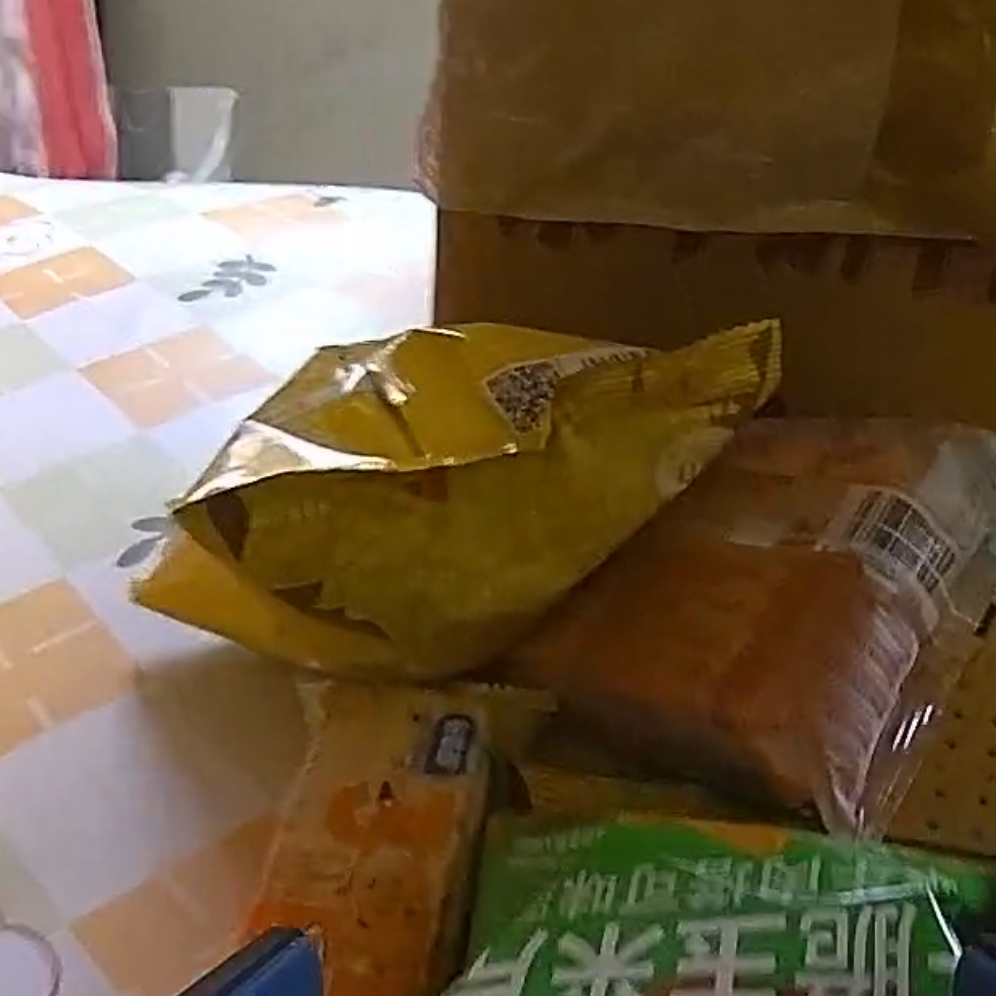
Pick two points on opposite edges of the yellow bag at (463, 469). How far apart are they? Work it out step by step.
Real size: about 6.9 cm
Opposite edges: (352, 346), (572, 589)
Size in pixels = sqrt((572 - 352)^2 + (589 - 346)^2) = 328 px
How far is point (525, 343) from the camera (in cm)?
24.6
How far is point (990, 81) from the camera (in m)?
0.263
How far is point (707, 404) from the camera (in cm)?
24.2
